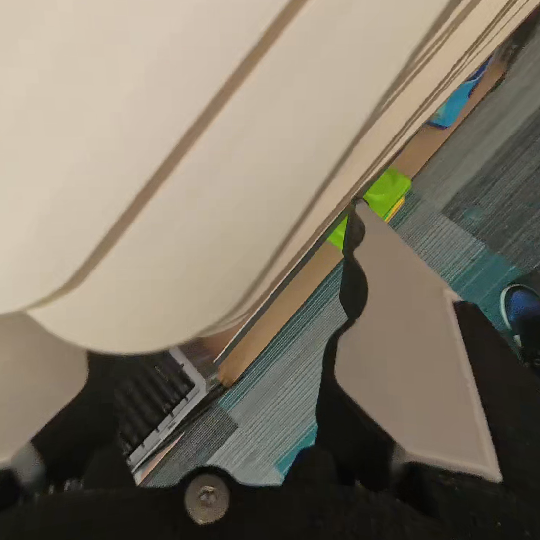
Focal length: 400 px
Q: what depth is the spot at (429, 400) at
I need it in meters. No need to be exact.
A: 0.07 meters, roughly.
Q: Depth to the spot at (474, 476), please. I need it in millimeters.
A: 64 millimeters, roughly.
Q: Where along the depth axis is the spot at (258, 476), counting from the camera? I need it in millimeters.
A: 1334 millimeters, roughly.
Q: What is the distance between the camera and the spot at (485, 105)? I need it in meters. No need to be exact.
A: Its depth is about 1.19 meters.
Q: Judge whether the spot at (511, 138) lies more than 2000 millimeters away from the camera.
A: no
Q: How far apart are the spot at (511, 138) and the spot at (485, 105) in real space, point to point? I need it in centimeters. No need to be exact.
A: It comes to 12 centimeters.
